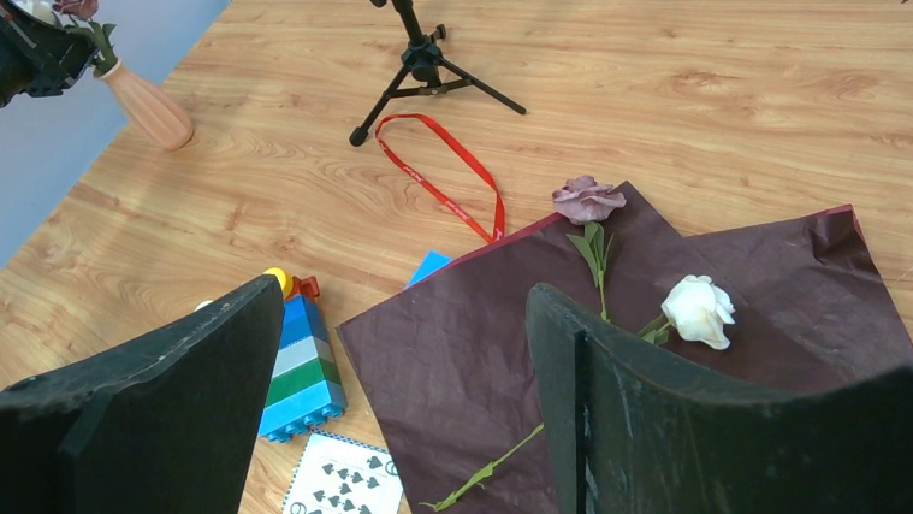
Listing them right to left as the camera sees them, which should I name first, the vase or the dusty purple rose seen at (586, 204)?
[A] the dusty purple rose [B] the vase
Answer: [A] the dusty purple rose
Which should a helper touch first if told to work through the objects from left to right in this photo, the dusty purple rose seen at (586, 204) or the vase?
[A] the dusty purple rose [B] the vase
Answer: [B] the vase
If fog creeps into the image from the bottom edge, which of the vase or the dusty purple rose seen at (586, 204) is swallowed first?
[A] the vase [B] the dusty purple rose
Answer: [B] the dusty purple rose
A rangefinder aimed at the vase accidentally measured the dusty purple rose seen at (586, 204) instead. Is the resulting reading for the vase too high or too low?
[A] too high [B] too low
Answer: [B] too low
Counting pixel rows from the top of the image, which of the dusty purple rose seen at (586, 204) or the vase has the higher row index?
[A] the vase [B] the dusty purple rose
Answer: [B] the dusty purple rose
